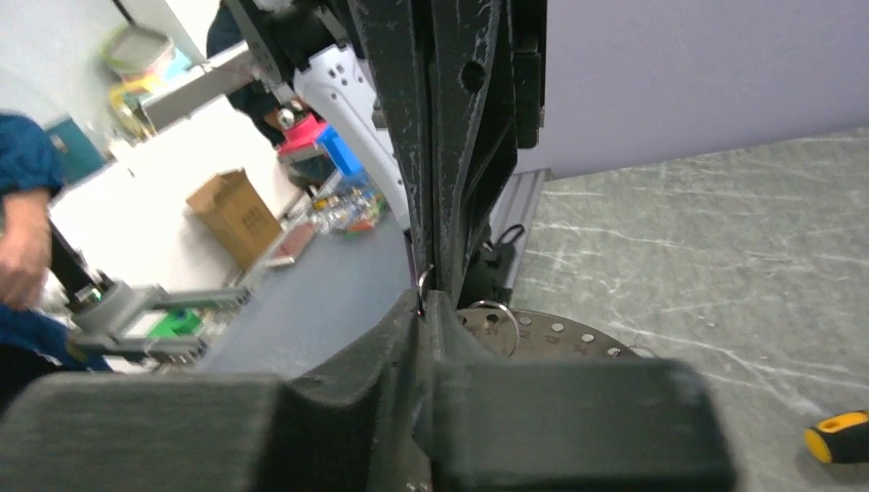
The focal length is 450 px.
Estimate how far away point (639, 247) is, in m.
0.53
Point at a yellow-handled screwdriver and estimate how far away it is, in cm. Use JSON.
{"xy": [837, 438], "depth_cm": 28.4}
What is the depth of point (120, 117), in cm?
243.7
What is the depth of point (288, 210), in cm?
320.1
